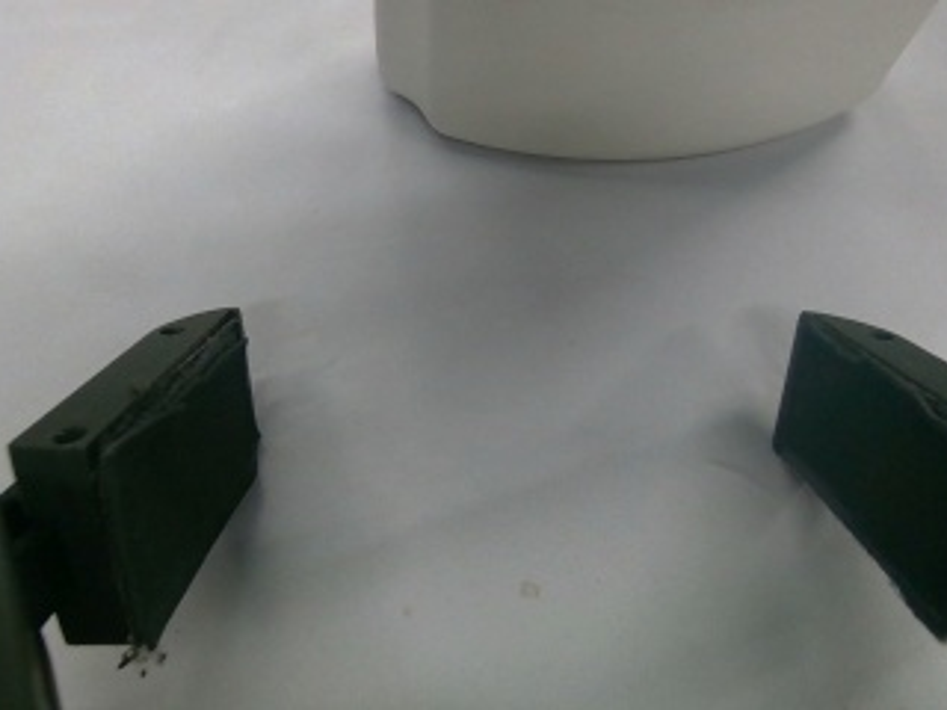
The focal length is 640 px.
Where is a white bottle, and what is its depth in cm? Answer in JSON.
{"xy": [649, 75], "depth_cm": 10.8}
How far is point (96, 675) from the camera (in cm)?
8.4
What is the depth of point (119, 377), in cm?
7.2
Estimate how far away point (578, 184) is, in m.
0.124
